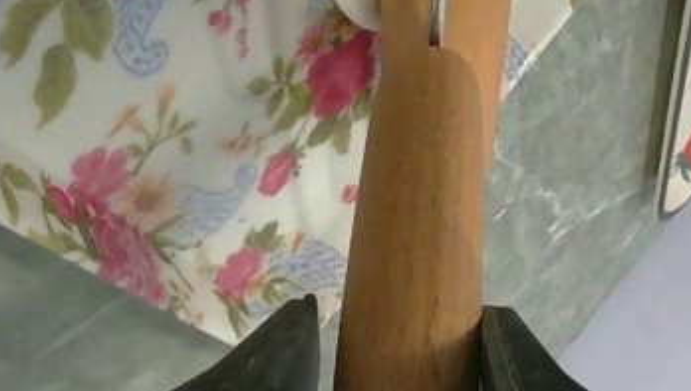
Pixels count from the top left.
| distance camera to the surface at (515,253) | 41.2 centimeters |
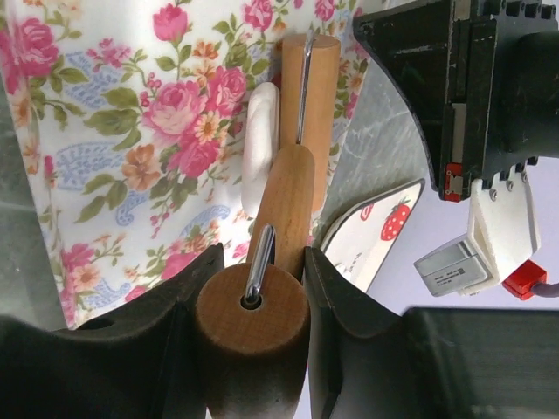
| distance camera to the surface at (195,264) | 11.9 centimeters |
